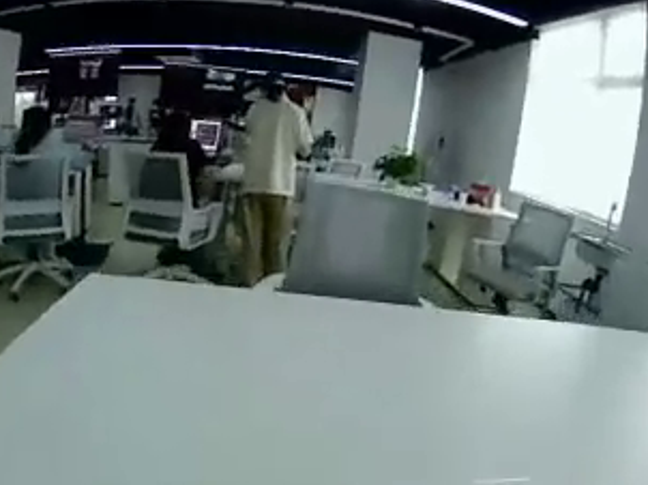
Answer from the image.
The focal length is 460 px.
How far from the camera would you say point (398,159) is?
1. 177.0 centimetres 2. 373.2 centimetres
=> 2.
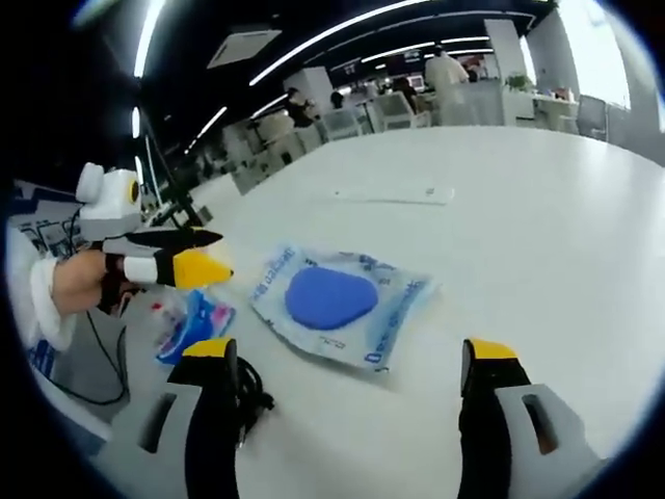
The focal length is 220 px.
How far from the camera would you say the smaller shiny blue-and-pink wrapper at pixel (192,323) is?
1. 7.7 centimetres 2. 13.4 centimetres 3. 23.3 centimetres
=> 3.
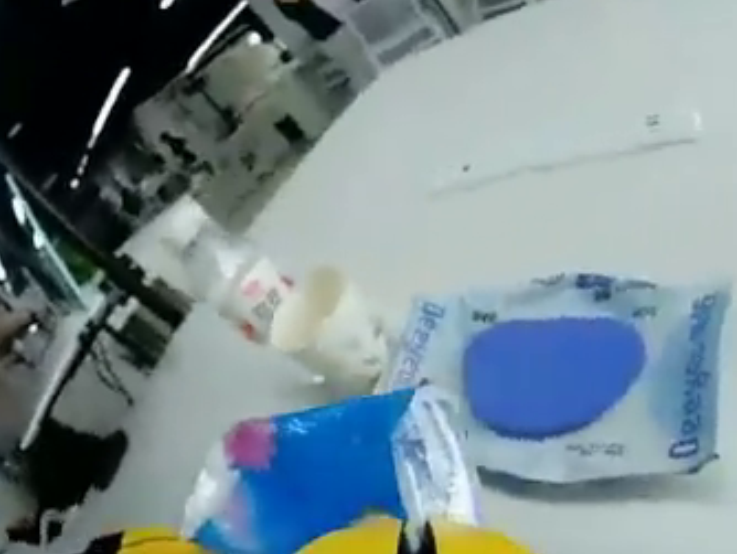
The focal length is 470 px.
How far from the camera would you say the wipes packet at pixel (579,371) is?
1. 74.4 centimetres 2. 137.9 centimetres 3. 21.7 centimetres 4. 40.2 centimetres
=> 3.
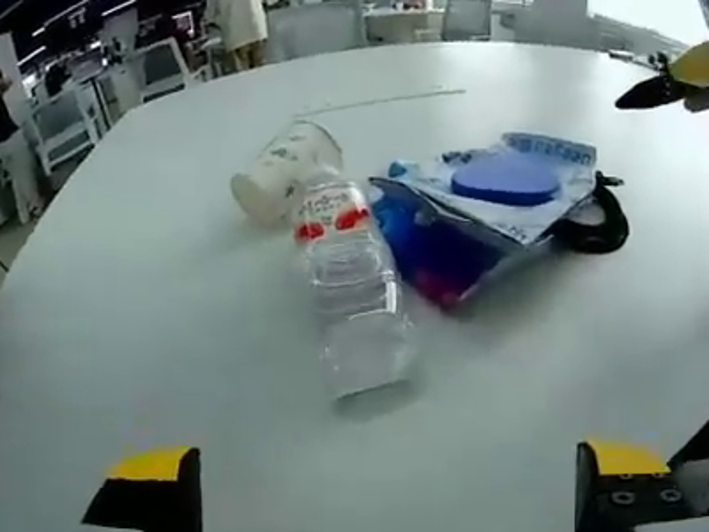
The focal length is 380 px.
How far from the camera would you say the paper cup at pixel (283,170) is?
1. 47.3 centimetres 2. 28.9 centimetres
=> 2.
